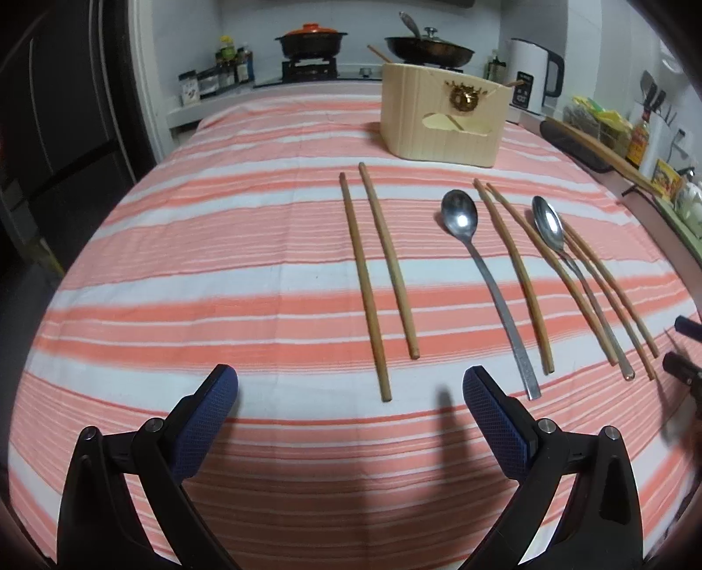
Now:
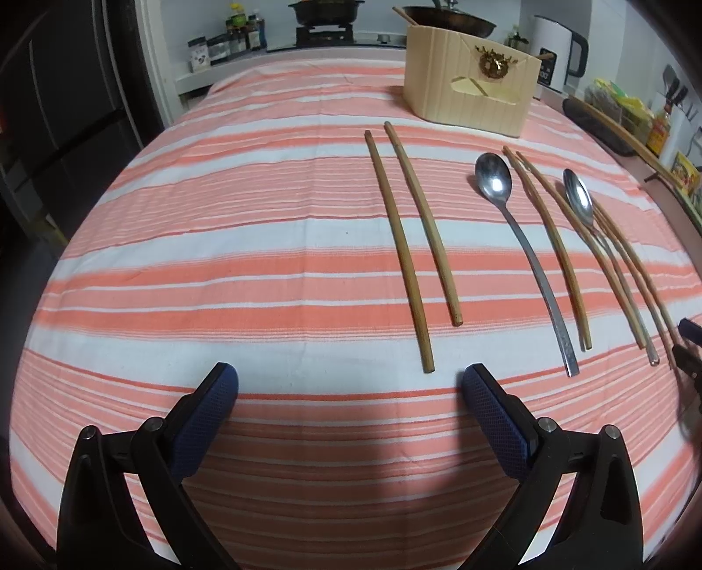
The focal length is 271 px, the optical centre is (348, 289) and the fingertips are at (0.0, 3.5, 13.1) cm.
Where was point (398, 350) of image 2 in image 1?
[358, 381]
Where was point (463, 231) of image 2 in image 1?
[426, 269]
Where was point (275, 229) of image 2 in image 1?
[254, 273]
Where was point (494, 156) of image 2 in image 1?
[460, 193]
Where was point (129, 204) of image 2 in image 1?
[123, 242]
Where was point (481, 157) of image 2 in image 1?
[447, 195]
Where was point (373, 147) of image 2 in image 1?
[346, 190]
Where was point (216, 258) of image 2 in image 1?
[203, 299]
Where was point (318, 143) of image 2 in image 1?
[296, 187]
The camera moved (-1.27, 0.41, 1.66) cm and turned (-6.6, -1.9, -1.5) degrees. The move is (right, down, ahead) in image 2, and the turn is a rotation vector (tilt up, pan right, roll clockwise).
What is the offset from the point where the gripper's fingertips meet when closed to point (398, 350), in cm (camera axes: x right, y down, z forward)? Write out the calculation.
Match in image 1: (358, 381)
Lens distortion: small
Corrected for the turn = (358, 381) rotated by (6.6, 1.9, 1.5) degrees = (365, 348)
Shift in x = 365 - 398 = -33 px
Pixels from centre = 365 - 348 = 17 px
Depth = (focal length · move right - pixels from centre · move ahead) / shift = (271 · (-1.27) - 17 · 1.66) / (-33) = (-344.17 - 28.22) / (-33) = -372.39 / (-33) = 11.3 cm
Right of the camera = (x - centre x) · depth / focal length = (398 - 348) · 11.3 / 271 = 2.1 cm
Down from the camera = (y - centre y) · depth / focal length = (350 - 289) · 11.3 / 271 = 2.5 cm
From the fingertips = (right, down, depth) - fingertips = (2.1, 2.5, 11.3) - (0.0, 3.5, 13.1) = (2.1, -1.0, -1.8) cm
Would closing now pinch that exact spot? maybe
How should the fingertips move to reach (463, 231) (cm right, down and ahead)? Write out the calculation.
Match in image 1: (426, 269)
Lens distortion: too large to triangulate
Estimated depth ≈ 15.0 cm
Right of the camera ≈ 6.9 cm
Down from the camera ≈ -3.5 cm
From the fingertips = (right, down, depth) - fingertips = (6.9, -3.5, 15.0) - (0.0, 3.5, 13.1) = (6.9, -7.0, 1.9) cm
Would closing now pinch that exact spot? no
